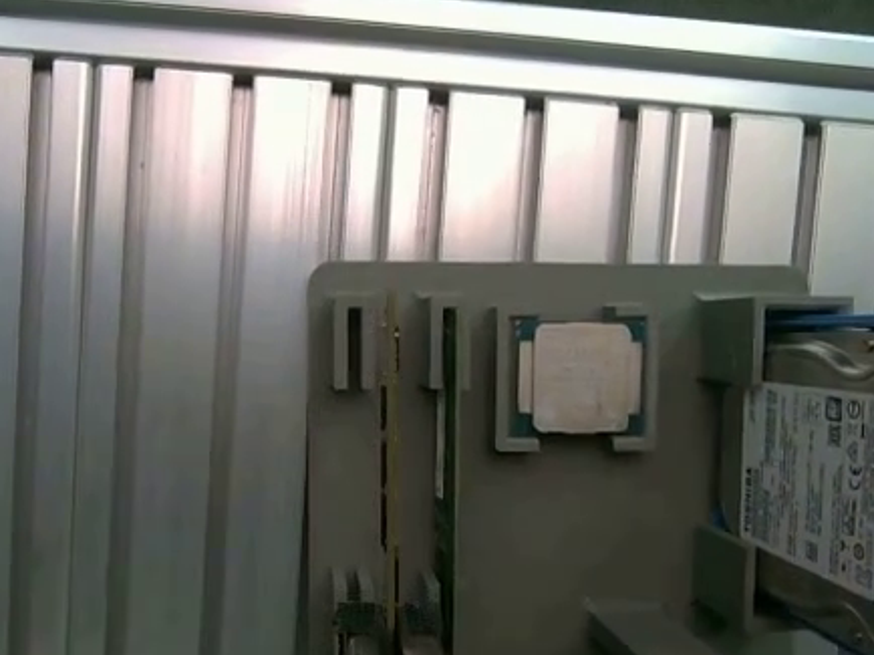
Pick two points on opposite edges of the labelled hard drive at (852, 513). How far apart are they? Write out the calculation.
Actual size ≈ 9.9 cm
Opposite edges: (852, 331), (852, 647)
Size in the image = 647 − 331 = 316 px
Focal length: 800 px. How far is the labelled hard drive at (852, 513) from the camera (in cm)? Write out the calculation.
Depth = focal length × actual size / size in the image = 800 × 9.9 / 316 = 25.1 cm
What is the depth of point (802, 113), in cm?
33.1
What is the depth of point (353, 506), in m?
0.322
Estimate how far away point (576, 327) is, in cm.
30.9
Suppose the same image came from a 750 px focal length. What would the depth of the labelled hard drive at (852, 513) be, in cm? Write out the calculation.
Depth = focal length × actual size / size in the image = 750 × 9.9 / 316 = 23.5 cm
